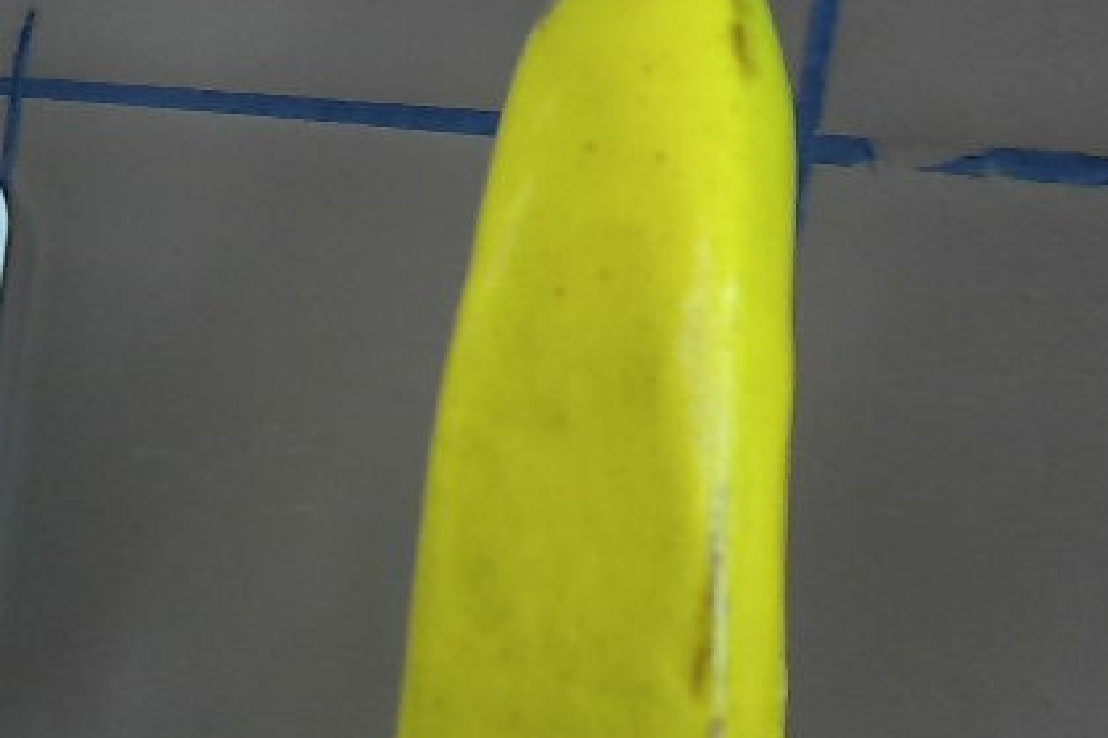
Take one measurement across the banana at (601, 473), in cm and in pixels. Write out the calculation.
Real size ≈ 3.7 cm
Edge pixels: (429, 469), (786, 478)
Size in pixels = √((786 - 429)² + (478 - 469)²) = 357 px
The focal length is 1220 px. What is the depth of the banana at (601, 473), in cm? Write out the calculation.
Distance from the camera = focal length · real size / size in pixels = 1220 · 3.7 / 357 = 12.6 cm
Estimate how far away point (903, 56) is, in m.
0.408
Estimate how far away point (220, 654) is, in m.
0.544
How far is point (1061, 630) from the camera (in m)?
0.380
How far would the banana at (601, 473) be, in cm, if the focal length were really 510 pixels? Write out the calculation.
Distance from the camera = focal length · real size / size in pixels = 510 · 3.7 / 357 = 5.3 cm
